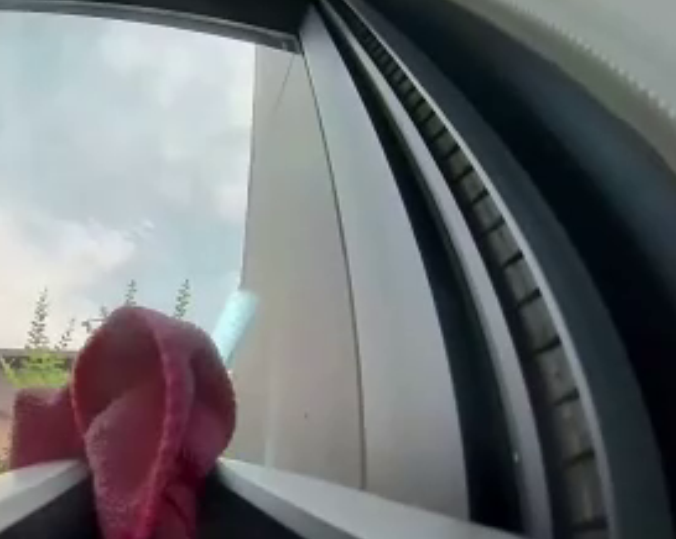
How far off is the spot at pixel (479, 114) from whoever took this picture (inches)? 7.3 inches
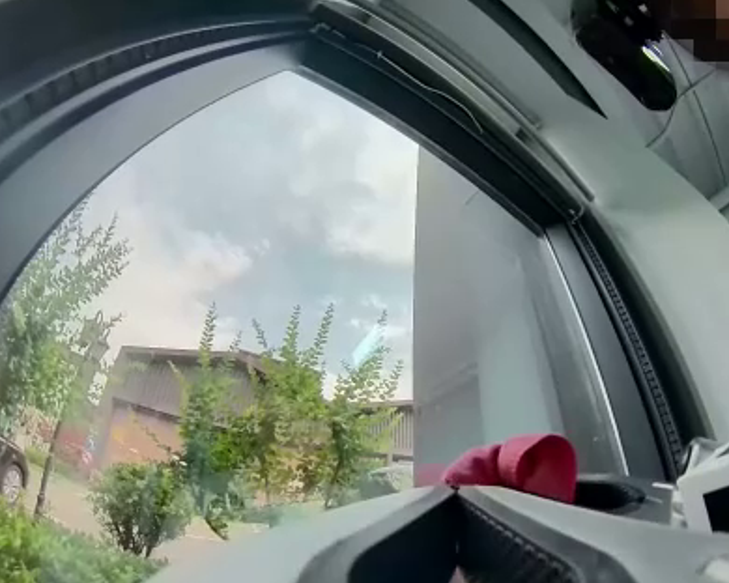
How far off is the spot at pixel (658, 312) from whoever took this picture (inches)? 12.9 inches
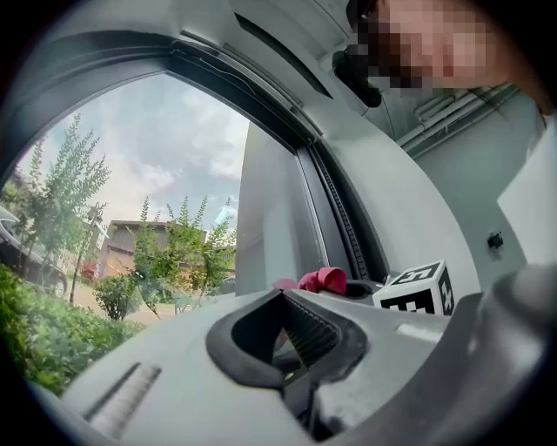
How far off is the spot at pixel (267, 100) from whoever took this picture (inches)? 14.5 inches
